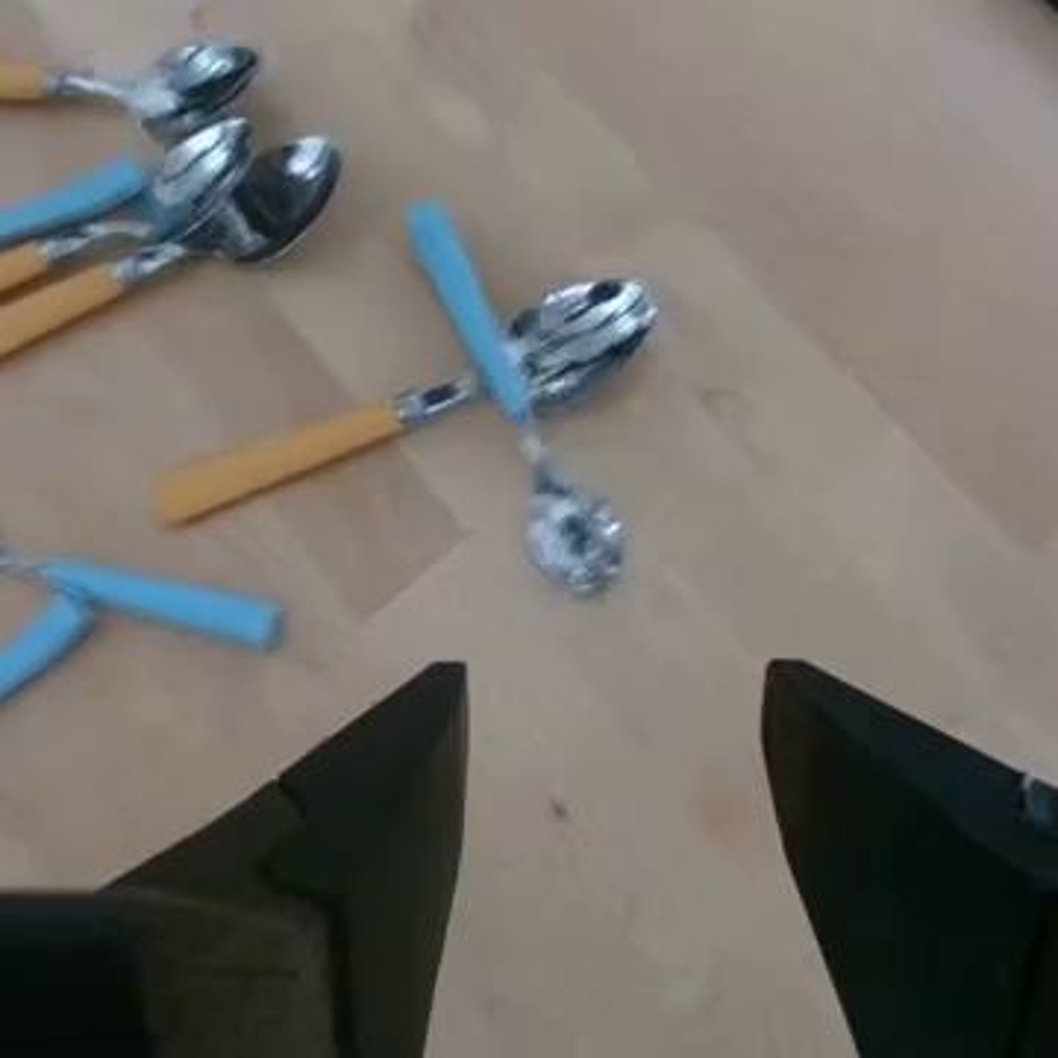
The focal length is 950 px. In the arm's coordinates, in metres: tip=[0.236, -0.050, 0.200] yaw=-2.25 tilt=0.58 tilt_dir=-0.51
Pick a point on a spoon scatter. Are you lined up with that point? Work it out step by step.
Spoon scatter: pixel (271, 207)
Where the gripper would land: (626, 724)
Gap right in the picture ≈ -0.125 m
Gap up in the picture ≈ 0.185 m
Picture right, in the arm's axes = (cos(yaw), sin(yaw)) = (cos(-2.25), sin(-2.25)) = (-0.628, -0.778)
Picture up, in the arm's axes = (-sin(yaw), cos(yaw)) = (0.778, -0.628)
Move = gap right * picture right + gap up * picture up = -0.125 * (-0.628, -0.778) + 0.185 * (0.778, -0.628) = (0.222, -0.019) m
Target = tip + move = (0.236, -0.050) + (0.222, -0.019) = (0.458, -0.069) m
Distance to move = sqrt(0.222^2 + (-0.019)^2) = 0.223 m
Lined up (within 0.02 m)? 0.223 >= 0.02, so no
